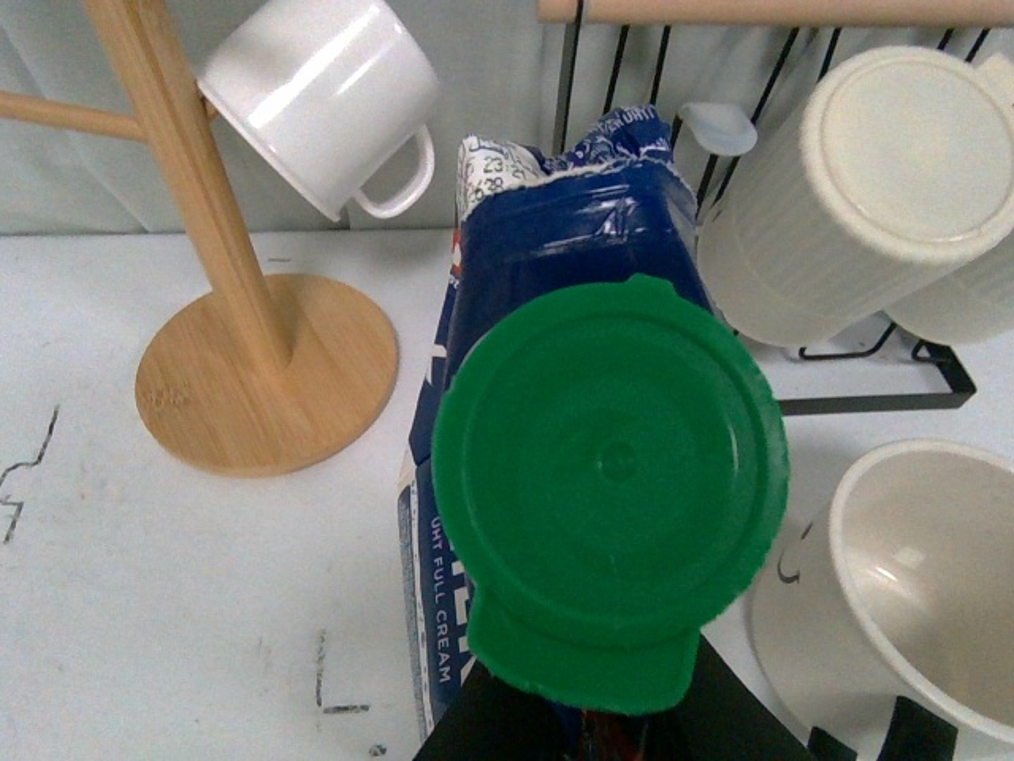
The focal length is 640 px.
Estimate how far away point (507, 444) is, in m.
0.06
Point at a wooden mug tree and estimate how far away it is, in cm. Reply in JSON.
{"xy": [238, 317], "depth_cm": 27.6}
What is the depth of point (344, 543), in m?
0.27
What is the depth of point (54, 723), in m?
0.23
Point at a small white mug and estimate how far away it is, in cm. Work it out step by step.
Pixel: (325, 95)
Endpoints: (272, 168), (408, 32)
Span in pixels = √((408 − 272)² + (168 − 32)²) = 192 px
Actual span ≈ 6.5 cm
Distance from the camera = focal length × actual span / span in pixels = 640 × 6.5 / 192 = 21.7 cm
